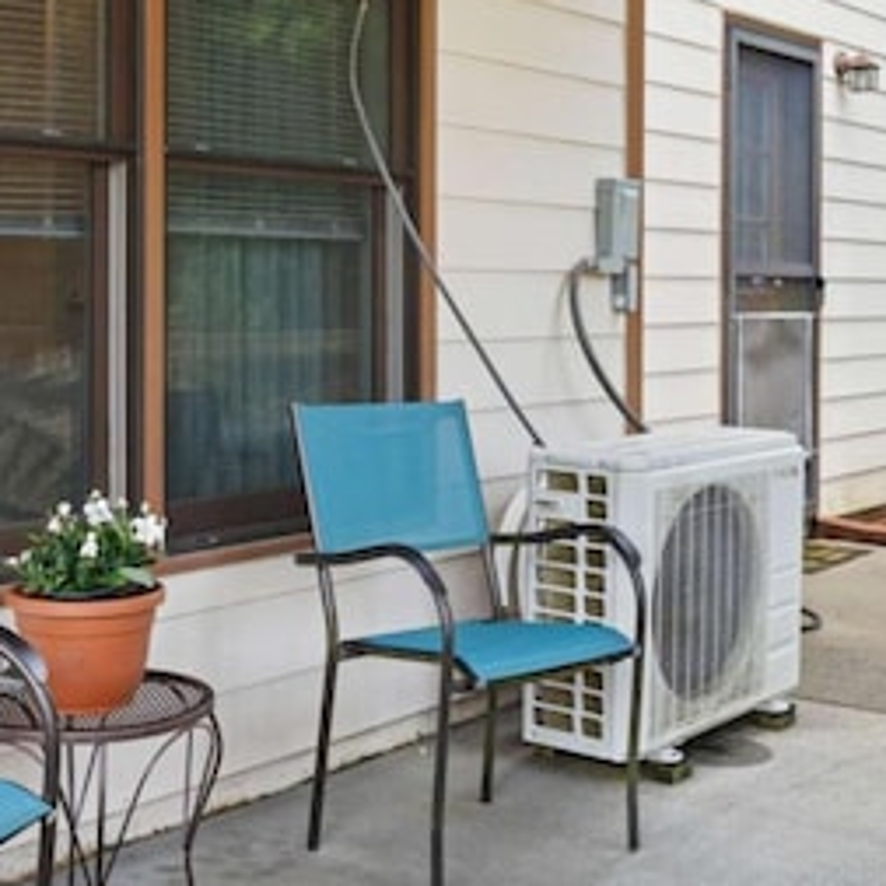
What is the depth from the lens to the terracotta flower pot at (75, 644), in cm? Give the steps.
Edges: (5, 600), (164, 600)
Actual size across the line of sight ≈ 25.8 cm
Size in the image = 164 − 5 = 159 px
Focal length ≈ 1460 px
Distance = focal length × actual size ÷ size in the image = 1460 × 25.8 ÷ 159 = 236.9 cm
